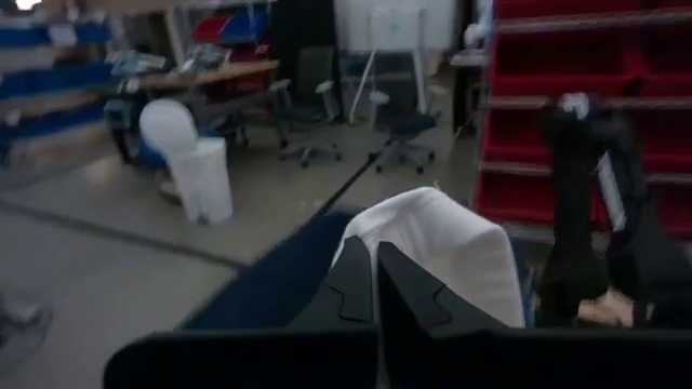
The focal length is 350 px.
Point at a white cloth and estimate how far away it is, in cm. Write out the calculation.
Location: (455, 243)
Edge pixels: (345, 229), (515, 266)
Span in pixels = sqrt((515 - 345)**2 + (266 - 229)**2) = 174 px
Actual span ~ 5.6 cm
Distance from the camera = focal length * actual span / span in pixels = 350 * 5.6 / 174 = 11.3 cm
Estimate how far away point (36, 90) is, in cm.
325.5
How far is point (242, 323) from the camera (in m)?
0.429
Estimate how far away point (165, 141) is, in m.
2.099
